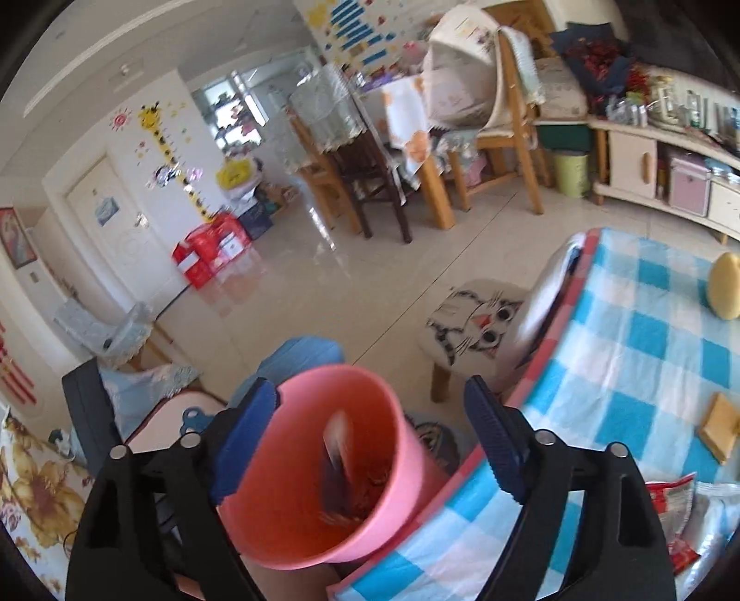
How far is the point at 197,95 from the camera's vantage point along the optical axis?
97.68 inches

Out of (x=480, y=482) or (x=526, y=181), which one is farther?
(x=526, y=181)

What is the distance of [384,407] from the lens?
0.260 m

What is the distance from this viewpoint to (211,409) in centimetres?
58.8

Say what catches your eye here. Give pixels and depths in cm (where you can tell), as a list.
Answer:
- bucket (301, 523): 26.9 cm
- blue-checked cloth (648, 333)
- blurred wrapper (338, 444): 28.5 cm

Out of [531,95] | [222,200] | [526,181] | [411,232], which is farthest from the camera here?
[222,200]

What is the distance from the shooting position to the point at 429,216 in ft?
5.155

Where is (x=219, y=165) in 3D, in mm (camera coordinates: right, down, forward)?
(-1684, -1560, 2544)

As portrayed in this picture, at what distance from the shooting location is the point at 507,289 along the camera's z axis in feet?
1.954

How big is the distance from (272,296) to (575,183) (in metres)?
1.851

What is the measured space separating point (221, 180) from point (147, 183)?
0.879 metres

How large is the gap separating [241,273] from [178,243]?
97.3cm

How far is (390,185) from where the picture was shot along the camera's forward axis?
1244 millimetres

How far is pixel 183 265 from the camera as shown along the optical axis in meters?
2.326

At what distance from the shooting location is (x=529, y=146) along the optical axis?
1092mm

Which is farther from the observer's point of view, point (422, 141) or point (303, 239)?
point (303, 239)

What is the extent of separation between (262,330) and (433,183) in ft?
3.736

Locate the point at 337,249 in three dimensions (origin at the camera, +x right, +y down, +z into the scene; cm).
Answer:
(-21.6, -35.3, 173.6)
